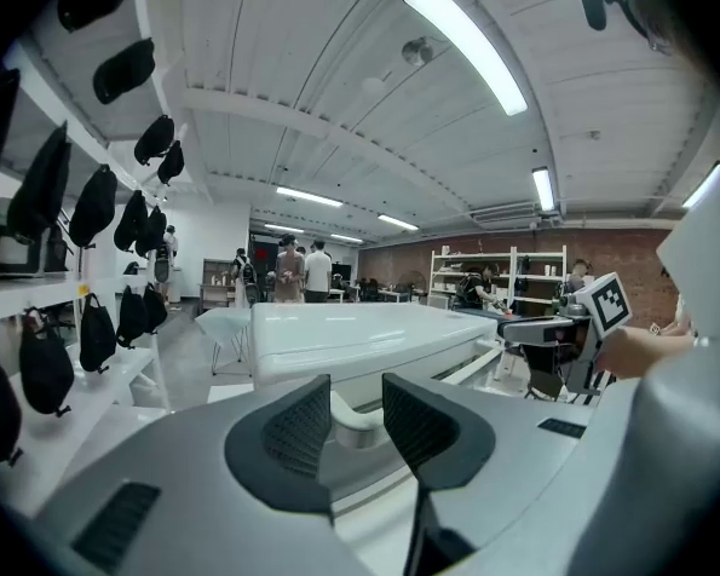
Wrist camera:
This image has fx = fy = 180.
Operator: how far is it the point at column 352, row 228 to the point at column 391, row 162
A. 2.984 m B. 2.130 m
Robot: A
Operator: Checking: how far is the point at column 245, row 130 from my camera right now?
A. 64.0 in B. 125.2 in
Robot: A
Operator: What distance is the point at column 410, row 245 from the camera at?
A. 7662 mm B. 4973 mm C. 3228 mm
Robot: B
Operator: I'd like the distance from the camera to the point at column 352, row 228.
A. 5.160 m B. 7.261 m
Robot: A
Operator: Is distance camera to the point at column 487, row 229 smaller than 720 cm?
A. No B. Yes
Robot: B
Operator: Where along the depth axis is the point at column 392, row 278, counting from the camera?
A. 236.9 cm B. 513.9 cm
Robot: B
